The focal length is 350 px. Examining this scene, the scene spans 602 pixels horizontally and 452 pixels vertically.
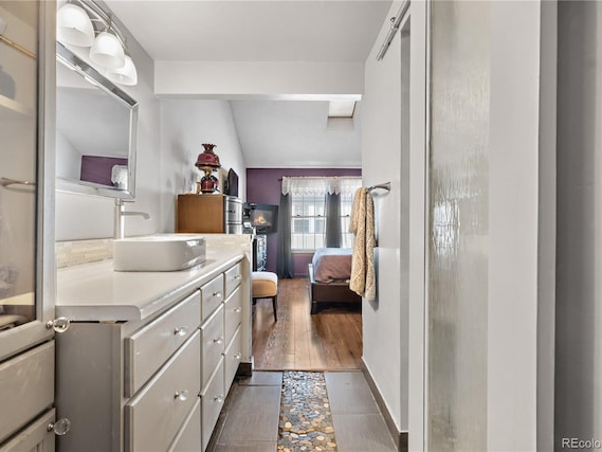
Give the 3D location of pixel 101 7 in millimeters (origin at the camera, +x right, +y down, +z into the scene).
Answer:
(-1010, -1099, 1747)

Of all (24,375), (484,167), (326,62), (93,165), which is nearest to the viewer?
(484,167)

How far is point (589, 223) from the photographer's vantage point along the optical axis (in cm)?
40

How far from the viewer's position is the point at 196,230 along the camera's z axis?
3099 mm

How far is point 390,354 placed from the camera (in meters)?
1.93

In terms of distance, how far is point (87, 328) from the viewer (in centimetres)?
80

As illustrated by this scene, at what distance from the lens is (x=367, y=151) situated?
8.45 feet

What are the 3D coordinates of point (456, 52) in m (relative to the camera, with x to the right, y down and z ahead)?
(0.29, -0.33, 0.67)

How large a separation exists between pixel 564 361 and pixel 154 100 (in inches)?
112

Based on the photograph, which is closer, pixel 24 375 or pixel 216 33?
pixel 24 375

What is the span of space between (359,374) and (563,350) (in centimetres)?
240

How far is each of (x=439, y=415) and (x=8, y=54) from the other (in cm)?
113

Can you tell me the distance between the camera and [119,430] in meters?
0.81

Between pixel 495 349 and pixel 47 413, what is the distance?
2.91 feet

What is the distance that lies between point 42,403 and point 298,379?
1.99 metres

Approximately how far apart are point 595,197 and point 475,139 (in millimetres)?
218

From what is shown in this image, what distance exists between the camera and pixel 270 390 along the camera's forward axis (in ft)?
7.69

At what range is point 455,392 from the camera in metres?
0.66

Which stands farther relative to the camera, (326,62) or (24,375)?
(326,62)

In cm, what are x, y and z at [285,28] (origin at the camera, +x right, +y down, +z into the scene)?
(-10, -120, 213)

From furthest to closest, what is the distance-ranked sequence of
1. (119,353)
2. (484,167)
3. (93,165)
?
(93,165) → (119,353) → (484,167)

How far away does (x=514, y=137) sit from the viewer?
16.8 inches

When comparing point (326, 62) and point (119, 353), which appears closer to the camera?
point (119, 353)
